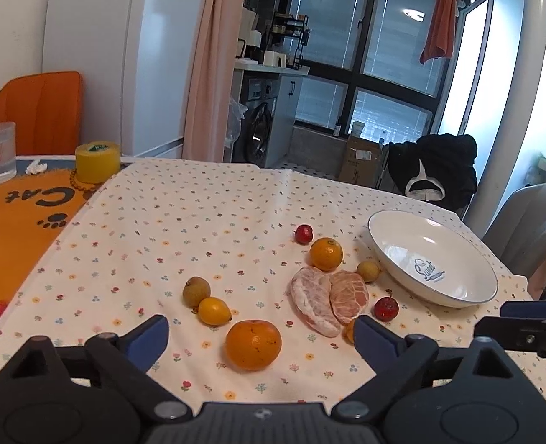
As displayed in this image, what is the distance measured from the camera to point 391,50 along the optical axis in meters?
2.388

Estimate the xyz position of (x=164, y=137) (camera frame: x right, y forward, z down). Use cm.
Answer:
(-41.2, 111.1, -32.8)

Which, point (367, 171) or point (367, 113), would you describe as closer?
point (367, 171)

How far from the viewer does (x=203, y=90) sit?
3.876 feet

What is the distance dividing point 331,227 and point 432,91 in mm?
2690

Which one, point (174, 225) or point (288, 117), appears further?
point (288, 117)

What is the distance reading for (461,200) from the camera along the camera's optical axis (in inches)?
46.54

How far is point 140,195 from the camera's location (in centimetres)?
42.7

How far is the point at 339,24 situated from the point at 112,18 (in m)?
2.387

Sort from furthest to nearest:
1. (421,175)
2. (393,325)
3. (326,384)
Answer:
(421,175), (393,325), (326,384)

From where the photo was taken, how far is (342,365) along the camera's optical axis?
0.791ft

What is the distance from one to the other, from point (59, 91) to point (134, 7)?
377mm

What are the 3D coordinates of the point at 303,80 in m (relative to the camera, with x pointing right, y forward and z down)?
(0.298, 2.776, -1.365)

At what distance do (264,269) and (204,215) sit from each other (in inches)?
5.06

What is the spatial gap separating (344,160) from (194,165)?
220.6 cm

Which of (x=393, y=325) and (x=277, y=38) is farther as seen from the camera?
(x=277, y=38)

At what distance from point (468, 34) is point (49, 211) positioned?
106.67 inches

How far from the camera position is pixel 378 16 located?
2.285m

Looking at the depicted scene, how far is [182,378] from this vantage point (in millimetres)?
203

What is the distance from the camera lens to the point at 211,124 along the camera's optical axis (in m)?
1.275

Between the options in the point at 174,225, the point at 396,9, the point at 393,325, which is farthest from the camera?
the point at 396,9

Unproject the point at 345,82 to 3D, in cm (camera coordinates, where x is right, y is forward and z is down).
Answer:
(68.6, 265.9, -131.1)

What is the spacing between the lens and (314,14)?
98.58 inches
